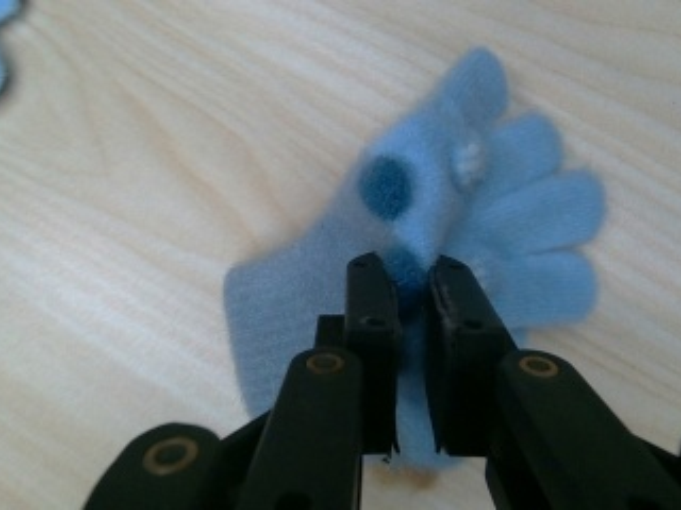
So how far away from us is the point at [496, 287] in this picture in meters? 0.098 meters
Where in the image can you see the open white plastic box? This image doesn't seem to have an open white plastic box in it.
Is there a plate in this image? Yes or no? no
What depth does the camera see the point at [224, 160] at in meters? 0.143 meters
